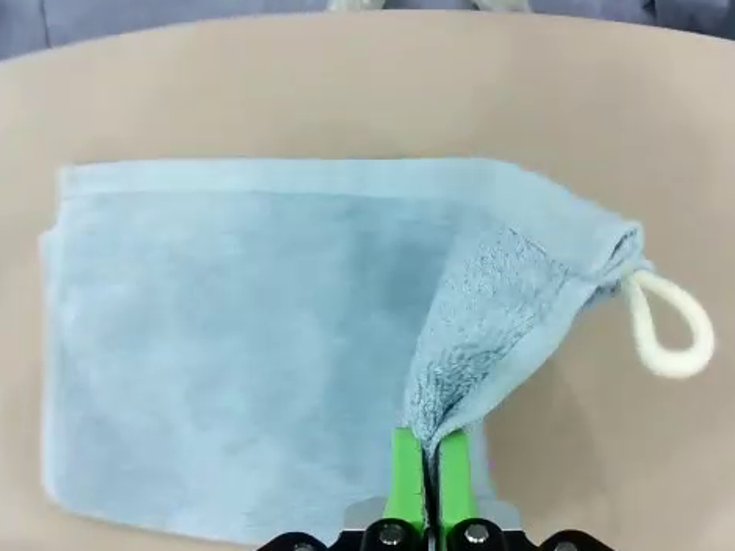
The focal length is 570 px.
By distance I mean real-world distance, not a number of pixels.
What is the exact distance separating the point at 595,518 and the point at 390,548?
0.648 feet

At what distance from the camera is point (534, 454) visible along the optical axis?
249mm

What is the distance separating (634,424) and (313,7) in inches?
46.74

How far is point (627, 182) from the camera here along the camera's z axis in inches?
9.66

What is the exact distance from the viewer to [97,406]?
10.87 inches

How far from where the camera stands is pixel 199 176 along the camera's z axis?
270 millimetres

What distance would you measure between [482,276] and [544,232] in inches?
0.79

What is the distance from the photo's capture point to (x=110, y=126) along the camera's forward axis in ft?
0.912

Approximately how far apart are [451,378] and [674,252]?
168mm

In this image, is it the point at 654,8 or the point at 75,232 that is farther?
the point at 654,8

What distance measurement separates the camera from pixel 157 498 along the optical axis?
272 mm

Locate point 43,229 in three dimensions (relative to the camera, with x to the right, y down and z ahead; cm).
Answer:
(-18.3, -2.7, 28.2)

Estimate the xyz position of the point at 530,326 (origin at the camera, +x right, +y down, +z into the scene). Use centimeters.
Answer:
(4.0, 1.2, 13.5)

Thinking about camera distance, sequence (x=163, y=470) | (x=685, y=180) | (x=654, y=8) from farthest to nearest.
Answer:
(x=654, y=8)
(x=163, y=470)
(x=685, y=180)

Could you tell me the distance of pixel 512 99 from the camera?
0.253 m

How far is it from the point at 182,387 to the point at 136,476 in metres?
0.060

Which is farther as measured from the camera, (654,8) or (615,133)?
(654,8)

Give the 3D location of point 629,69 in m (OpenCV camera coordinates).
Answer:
(0.127, -0.103, 0.246)

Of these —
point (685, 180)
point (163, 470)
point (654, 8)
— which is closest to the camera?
point (685, 180)

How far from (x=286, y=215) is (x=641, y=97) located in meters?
0.181

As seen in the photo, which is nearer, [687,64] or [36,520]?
[687,64]

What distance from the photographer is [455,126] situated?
256 mm

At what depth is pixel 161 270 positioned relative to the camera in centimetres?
27.2
